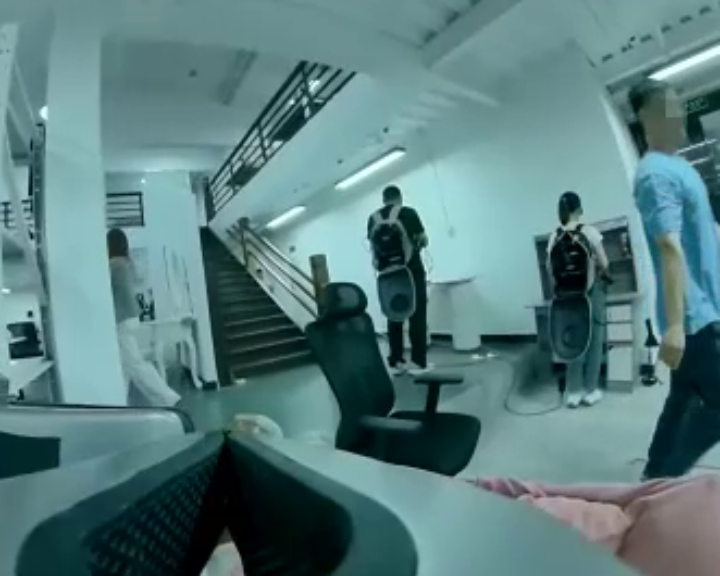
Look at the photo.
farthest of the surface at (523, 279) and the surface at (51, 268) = The surface at (523, 279).
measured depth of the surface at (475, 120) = 337 cm.
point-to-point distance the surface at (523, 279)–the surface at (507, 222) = 55 cm.
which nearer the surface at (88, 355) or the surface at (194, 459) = The surface at (194, 459).
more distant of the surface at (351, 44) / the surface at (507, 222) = The surface at (507, 222).
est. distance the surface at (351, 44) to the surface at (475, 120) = 173 cm.
